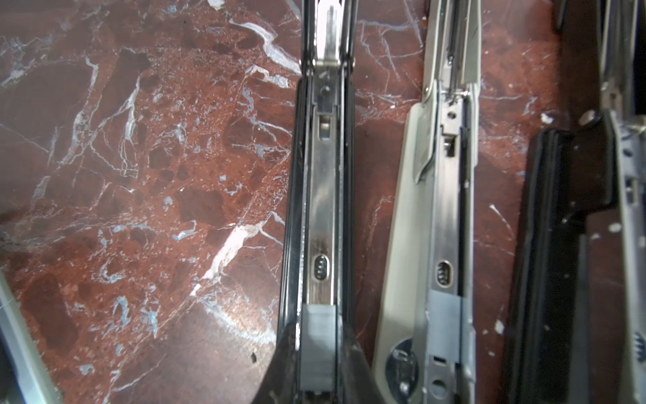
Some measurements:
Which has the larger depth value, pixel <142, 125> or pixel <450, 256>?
Pixel <142, 125>
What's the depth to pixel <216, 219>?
14.0 cm
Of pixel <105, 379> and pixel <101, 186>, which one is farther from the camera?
Pixel <101, 186>
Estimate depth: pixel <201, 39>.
18.6 cm
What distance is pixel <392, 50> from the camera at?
16.0 cm
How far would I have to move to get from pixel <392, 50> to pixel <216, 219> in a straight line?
16.0 cm
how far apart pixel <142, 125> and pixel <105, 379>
15.1 cm
